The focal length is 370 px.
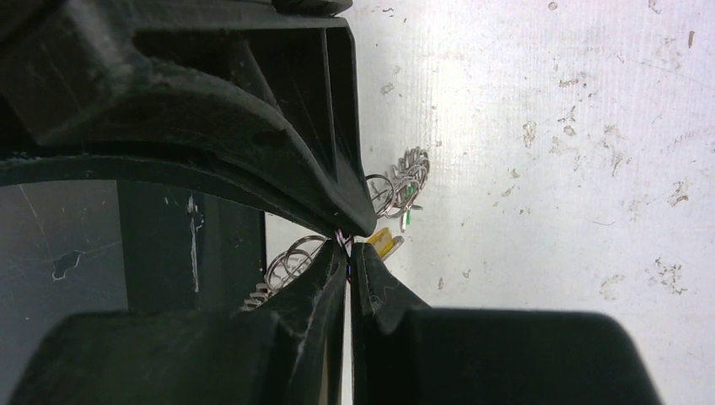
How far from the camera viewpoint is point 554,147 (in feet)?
0.991

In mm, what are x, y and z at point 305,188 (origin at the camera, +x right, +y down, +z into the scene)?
(-14, -4, 108)

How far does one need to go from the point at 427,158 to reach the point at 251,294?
20.1 cm

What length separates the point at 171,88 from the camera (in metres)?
0.050

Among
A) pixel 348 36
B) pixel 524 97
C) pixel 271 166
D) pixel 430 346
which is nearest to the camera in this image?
pixel 430 346

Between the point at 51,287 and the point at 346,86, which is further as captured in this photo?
the point at 51,287

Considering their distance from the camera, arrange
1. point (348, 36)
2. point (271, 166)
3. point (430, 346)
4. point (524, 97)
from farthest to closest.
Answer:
point (524, 97), point (348, 36), point (271, 166), point (430, 346)

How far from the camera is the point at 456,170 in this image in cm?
31.0

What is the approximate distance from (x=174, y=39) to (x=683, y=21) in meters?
0.383

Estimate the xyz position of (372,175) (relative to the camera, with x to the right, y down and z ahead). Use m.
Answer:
(0.015, -0.022, 0.314)

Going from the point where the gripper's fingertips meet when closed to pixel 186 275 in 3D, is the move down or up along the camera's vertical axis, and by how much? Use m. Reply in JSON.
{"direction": "down", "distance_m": 0.050}

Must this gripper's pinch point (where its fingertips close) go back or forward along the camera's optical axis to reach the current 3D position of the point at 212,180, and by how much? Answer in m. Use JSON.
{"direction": "back", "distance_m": 0.050}

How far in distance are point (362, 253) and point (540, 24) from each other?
10.77 inches

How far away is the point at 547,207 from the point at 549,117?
74mm

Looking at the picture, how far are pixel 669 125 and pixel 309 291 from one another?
1.135ft

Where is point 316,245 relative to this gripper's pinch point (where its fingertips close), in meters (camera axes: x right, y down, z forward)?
(-0.031, 0.021, 0.179)

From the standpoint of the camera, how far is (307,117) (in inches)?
4.57

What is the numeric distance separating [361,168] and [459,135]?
0.188m

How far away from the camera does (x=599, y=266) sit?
31.2 cm

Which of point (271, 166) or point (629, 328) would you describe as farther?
point (629, 328)

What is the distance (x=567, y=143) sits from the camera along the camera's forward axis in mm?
301

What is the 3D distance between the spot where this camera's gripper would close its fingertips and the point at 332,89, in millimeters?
61

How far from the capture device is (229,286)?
1.109 ft

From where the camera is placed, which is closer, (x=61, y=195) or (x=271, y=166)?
(x=271, y=166)

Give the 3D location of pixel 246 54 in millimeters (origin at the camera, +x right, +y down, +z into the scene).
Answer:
(-22, -30, 74)

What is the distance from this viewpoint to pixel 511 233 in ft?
1.030

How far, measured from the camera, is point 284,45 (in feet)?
0.334
